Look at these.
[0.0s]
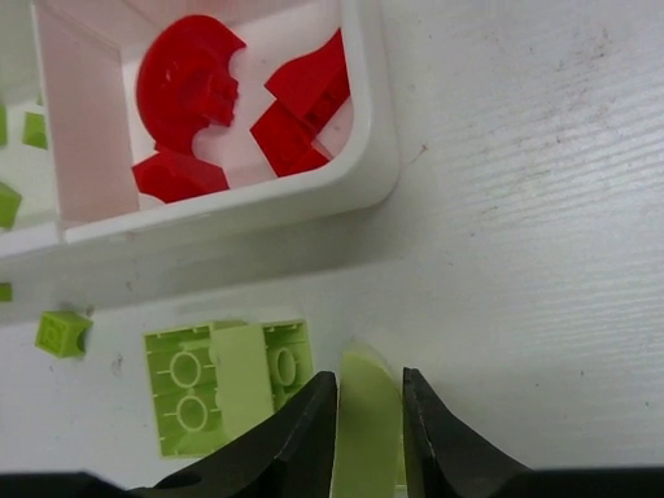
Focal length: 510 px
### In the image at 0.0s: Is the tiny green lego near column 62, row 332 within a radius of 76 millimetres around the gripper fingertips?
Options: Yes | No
No

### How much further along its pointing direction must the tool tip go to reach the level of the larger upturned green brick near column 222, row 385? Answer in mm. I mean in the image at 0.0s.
9 millimetres

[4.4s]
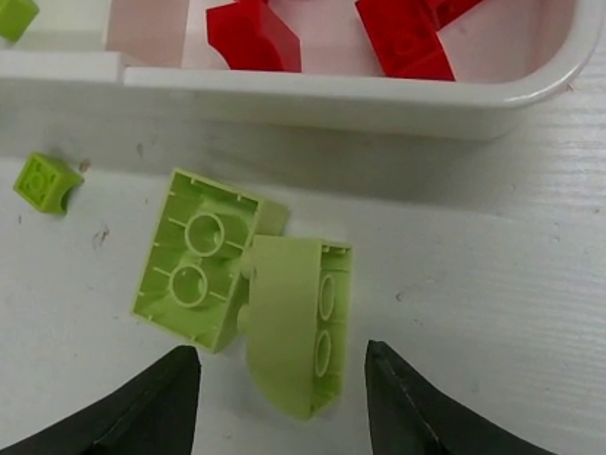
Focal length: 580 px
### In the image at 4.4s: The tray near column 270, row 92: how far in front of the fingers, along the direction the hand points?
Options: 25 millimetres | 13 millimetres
25 millimetres

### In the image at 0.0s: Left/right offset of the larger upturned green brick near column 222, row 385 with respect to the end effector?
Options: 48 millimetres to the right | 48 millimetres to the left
48 millimetres to the left

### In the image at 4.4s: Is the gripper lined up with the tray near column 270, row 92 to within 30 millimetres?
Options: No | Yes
No

